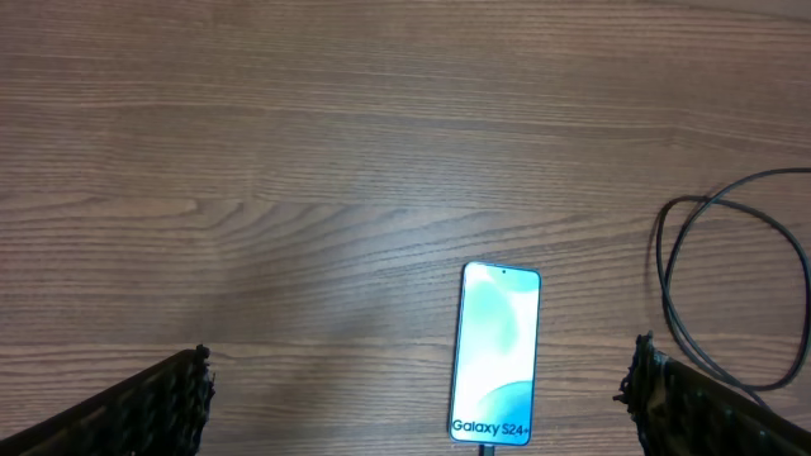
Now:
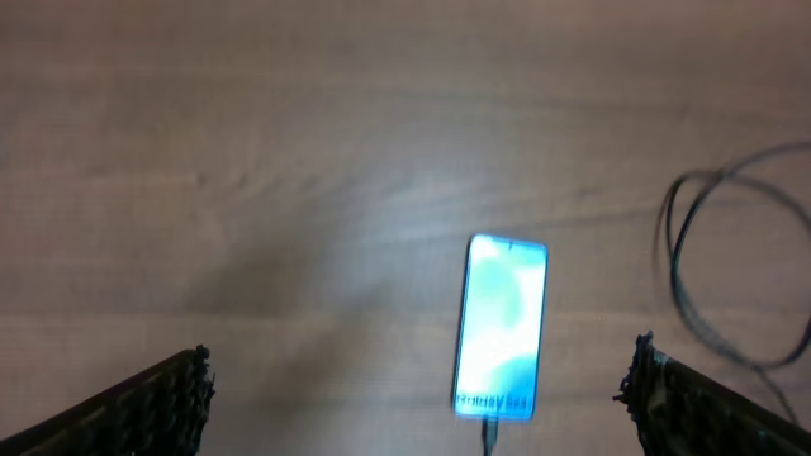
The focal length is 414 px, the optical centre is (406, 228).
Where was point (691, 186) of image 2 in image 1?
[680, 210]
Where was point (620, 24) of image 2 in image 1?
[606, 55]
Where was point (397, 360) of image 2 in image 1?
[392, 385]
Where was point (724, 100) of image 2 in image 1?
[708, 127]
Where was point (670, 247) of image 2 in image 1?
[662, 269]
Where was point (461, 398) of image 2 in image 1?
[458, 423]
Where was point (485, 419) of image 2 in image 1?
[482, 445]
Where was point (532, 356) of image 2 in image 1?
[528, 381]
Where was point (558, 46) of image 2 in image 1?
[547, 76]
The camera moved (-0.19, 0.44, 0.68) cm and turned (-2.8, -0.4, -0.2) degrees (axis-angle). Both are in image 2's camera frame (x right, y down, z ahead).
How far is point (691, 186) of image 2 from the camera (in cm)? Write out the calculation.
Match in image 1: (680, 210)
Lens distortion: small
Corrected for the turn = (680, 210) rotated by (2.8, 0.4, 0.2) degrees = (685, 191)
Shift in x = 685 − 691 = -6 px, too small to triangulate
Estimated depth ≈ 42.5 cm
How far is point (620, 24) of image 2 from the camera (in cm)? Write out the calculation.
Match in image 1: (606, 55)
Lens distortion: small
Corrected for the turn = (606, 55) rotated by (2.8, 0.4, 0.2) degrees = (615, 31)
Shift in y = 31 − 24 = 7 px, too small to triangulate
Estimated depth ≈ 43.4 cm
